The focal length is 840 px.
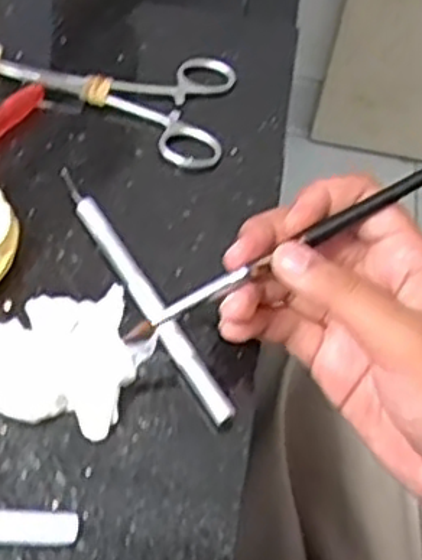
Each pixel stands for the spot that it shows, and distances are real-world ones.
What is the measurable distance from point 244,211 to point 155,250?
4.5cm

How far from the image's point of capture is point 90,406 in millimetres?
298

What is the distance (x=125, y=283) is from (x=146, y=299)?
0.01 metres

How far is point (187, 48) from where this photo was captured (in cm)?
42.6

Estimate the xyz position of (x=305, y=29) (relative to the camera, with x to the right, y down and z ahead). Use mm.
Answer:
(154, -408, 1347)

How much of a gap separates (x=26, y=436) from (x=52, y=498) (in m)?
0.02

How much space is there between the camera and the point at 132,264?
33.4 centimetres

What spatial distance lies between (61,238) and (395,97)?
1.17 metres

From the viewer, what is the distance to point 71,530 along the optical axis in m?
0.27

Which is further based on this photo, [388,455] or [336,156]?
[336,156]

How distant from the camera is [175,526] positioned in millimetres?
282

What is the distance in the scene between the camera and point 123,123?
39.3cm

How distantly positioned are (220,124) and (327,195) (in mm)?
107

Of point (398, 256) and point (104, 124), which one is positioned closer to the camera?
point (398, 256)

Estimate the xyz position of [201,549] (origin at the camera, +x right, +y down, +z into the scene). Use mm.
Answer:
(-3, 88, 279)

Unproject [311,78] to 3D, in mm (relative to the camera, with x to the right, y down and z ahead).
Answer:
(171, -344, 1417)

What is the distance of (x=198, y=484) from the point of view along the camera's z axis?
0.29 metres

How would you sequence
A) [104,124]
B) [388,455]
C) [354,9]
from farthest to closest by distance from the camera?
[354,9]
[104,124]
[388,455]

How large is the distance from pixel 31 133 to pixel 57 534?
0.620 ft

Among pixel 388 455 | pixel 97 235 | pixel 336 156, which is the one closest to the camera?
pixel 388 455

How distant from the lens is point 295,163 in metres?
1.52

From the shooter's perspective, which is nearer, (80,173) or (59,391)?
(59,391)

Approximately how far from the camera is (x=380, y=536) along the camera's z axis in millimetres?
423
